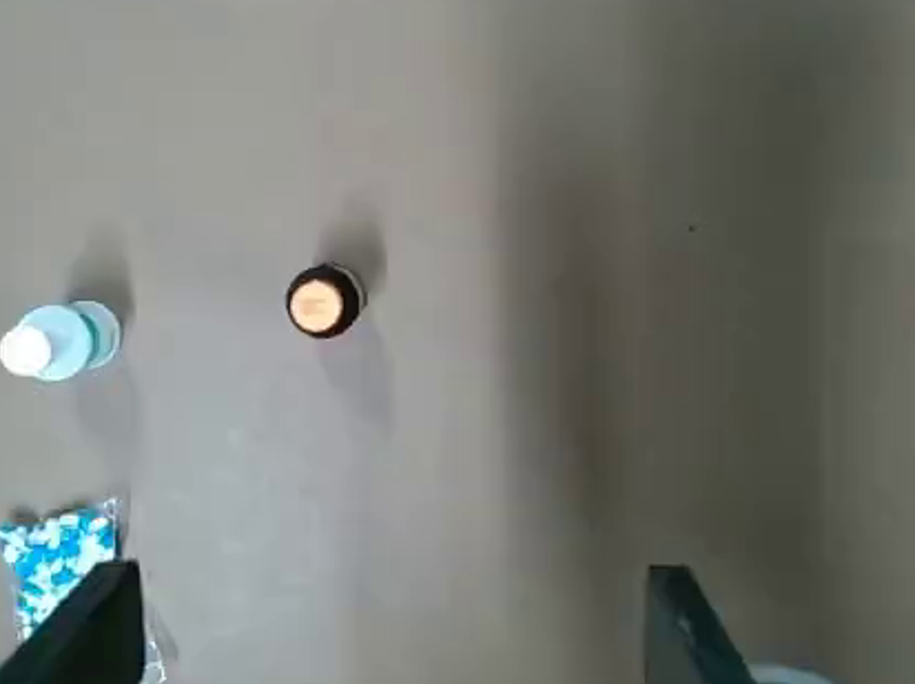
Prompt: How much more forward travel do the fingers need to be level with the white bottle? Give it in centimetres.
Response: 34.8 cm

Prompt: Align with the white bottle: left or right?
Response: left

